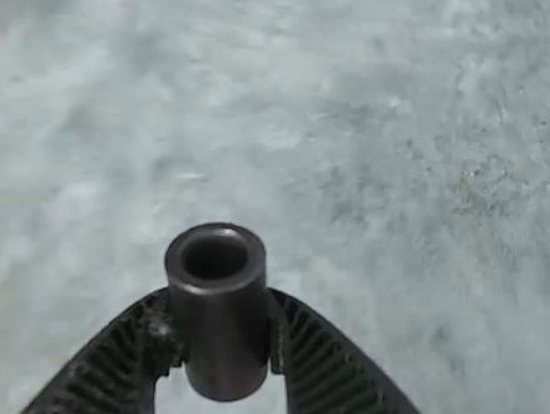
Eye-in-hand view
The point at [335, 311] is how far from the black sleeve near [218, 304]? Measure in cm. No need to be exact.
8 centimetres
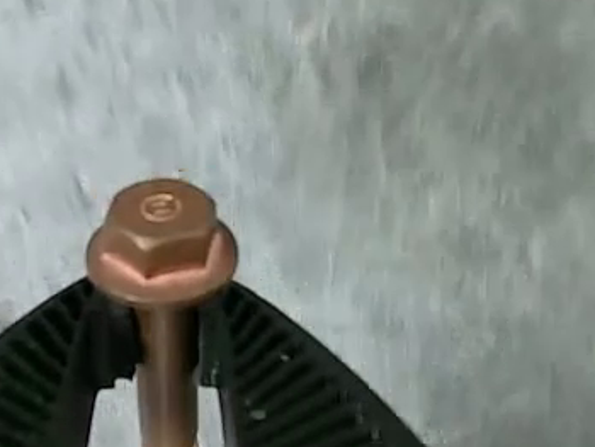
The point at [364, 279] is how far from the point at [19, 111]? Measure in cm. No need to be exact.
12 centimetres
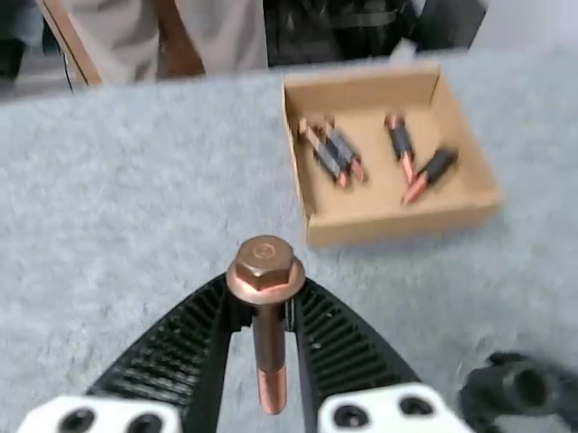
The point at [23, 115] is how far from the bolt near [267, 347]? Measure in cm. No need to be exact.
47 centimetres
